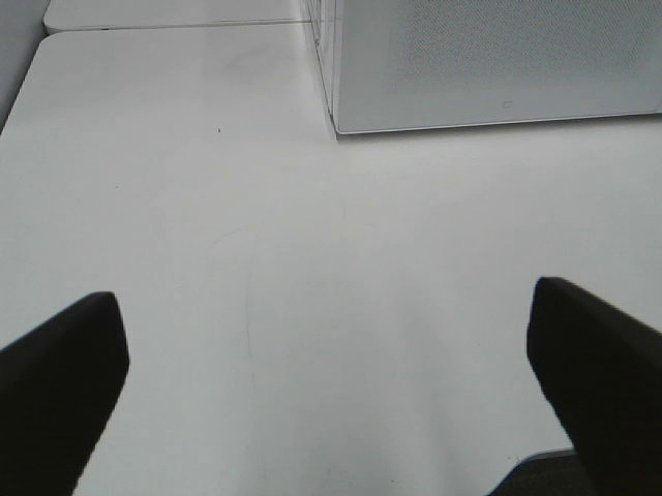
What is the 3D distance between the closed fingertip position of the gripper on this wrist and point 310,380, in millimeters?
256

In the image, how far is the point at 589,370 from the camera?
101 mm

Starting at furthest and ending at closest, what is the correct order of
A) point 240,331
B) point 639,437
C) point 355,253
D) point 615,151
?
point 615,151 > point 355,253 > point 240,331 > point 639,437

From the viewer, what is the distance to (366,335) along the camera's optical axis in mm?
389

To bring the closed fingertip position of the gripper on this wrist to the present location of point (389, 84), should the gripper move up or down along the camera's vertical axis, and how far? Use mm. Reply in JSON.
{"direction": "up", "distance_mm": 164}

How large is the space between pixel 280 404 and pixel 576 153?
0.39 m

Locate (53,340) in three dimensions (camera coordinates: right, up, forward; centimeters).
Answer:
(-5.0, -2.1, 9.3)

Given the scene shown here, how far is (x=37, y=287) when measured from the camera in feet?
1.36

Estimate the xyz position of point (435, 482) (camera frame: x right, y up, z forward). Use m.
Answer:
(0.067, -0.161, 0.322)

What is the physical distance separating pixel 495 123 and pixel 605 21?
0.425ft

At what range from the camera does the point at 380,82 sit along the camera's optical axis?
47.6 cm

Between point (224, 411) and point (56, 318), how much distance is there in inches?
10.64

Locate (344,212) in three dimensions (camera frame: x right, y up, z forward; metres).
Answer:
(0.015, 0.012, 0.472)

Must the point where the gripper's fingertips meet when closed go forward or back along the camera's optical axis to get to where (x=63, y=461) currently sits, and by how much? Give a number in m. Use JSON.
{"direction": "back", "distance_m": 0.025}

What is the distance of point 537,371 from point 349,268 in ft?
1.02

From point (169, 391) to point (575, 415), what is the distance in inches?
12.18

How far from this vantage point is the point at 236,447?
1.095 feet

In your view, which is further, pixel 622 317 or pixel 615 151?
pixel 615 151

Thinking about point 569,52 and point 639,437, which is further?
point 569,52

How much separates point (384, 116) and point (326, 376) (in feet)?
0.88

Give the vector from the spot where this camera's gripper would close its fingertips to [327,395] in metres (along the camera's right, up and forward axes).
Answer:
(-0.001, -0.087, 0.237)

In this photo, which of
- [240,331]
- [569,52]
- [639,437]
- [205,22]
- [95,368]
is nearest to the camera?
[639,437]

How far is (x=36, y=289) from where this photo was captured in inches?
16.23

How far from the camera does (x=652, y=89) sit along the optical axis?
1.733ft

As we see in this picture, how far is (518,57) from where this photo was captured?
477 mm

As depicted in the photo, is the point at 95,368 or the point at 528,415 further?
the point at 528,415

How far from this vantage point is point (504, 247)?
44.5 cm
